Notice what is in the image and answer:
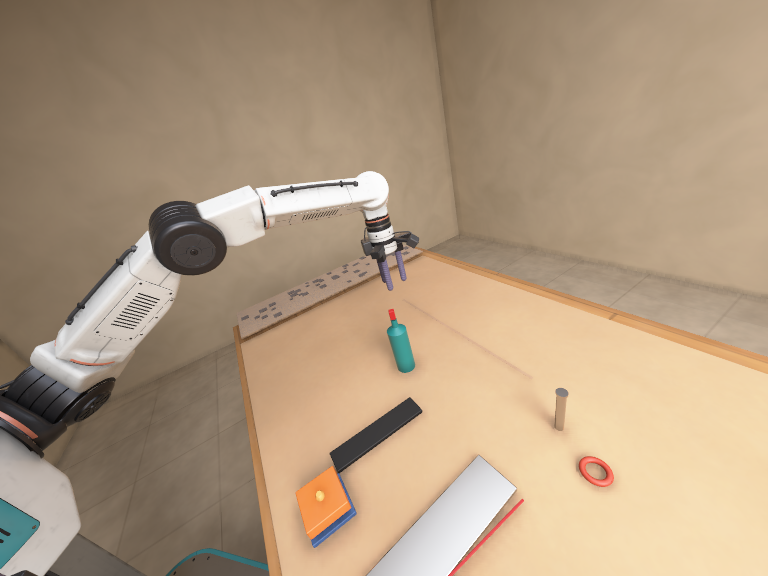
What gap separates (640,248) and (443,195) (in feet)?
6.274

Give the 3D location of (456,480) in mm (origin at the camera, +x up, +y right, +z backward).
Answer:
(-348, 131, -511)

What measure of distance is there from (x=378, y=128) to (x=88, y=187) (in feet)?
7.398

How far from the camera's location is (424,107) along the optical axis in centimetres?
288.2

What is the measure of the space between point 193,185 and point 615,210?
3.149m

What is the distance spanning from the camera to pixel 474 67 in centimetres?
251.1

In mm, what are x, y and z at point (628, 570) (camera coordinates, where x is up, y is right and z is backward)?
(-376, 326, -376)

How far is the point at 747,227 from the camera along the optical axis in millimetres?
1572

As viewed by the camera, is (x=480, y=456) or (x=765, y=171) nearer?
(x=480, y=456)

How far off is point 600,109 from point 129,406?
4.028m

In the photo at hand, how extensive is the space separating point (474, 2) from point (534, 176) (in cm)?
146.3

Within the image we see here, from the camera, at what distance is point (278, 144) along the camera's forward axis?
7.675 feet

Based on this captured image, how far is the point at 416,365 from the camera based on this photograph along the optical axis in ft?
2.594

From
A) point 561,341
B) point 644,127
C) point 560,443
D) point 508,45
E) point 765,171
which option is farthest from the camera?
point 508,45

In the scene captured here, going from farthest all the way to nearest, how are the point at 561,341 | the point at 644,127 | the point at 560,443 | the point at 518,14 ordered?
the point at 518,14 > the point at 644,127 > the point at 561,341 > the point at 560,443

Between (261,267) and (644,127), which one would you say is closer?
(644,127)

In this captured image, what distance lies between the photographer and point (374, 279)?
1334mm

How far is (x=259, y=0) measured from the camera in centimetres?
201.1

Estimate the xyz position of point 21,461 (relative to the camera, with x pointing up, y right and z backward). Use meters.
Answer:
(-0.273, -0.571, -0.445)

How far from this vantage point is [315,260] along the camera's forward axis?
2.800m

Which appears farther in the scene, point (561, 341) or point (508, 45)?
point (508, 45)

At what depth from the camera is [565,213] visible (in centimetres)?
238.5

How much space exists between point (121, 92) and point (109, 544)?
2.535 m
